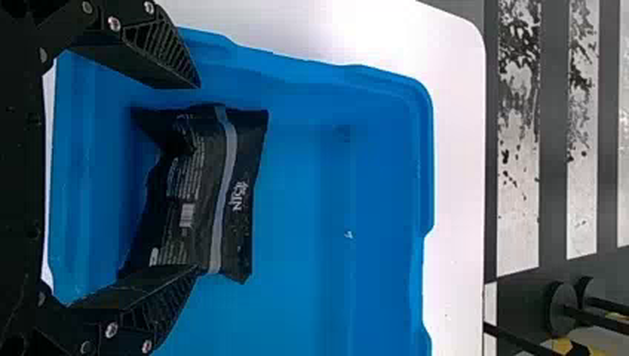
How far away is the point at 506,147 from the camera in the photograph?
1698 millimetres

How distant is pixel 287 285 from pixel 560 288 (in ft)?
7.542

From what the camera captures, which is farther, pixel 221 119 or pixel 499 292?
pixel 499 292

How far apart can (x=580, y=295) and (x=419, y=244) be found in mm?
2538

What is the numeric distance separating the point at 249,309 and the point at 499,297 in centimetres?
183.1

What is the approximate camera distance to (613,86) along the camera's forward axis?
2308 mm

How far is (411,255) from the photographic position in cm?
25.3

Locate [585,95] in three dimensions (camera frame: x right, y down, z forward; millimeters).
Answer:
(1794, -540, 2109)

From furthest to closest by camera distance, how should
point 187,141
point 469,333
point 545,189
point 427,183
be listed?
1. point 545,189
2. point 469,333
3. point 427,183
4. point 187,141

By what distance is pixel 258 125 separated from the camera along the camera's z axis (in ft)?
0.798

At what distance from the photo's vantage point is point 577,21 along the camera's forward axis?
6.724 ft

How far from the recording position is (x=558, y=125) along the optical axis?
1951mm

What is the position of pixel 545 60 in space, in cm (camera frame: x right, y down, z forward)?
(135.6, -68.9, 187.1)

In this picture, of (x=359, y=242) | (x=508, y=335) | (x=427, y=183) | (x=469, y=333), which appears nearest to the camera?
(x=427, y=183)

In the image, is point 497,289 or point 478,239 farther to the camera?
point 497,289

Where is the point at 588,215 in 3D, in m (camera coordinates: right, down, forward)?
(1.851, 0.265, 2.152)

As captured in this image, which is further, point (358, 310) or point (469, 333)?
point (469, 333)

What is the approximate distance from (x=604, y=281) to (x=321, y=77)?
302.0cm

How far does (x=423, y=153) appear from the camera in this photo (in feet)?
0.833

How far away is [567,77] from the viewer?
6.548 feet

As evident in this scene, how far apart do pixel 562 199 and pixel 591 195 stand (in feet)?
1.232

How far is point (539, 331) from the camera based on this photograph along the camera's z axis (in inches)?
73.76

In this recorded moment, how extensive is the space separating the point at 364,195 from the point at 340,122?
0.227 ft
